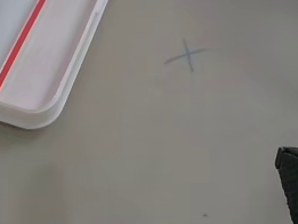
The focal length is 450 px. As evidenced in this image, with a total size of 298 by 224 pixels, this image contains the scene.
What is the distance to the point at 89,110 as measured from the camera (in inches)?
9.42

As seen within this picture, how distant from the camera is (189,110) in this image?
0.249m

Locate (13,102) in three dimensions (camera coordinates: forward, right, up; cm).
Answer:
(23.7, -7.3, 0.5)

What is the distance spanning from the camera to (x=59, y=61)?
256 millimetres

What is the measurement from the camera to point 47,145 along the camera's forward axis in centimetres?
22.4

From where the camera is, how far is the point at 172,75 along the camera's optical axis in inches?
10.23

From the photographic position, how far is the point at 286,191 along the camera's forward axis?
10.2 centimetres

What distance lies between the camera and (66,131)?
230 millimetres

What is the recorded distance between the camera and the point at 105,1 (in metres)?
0.282

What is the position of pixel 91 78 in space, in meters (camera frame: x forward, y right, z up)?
(0.250, -0.032, 0.019)

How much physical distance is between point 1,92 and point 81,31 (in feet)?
0.208

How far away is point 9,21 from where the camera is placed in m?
0.267

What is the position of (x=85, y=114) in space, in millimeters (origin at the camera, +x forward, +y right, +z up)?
(238, -34, -2)
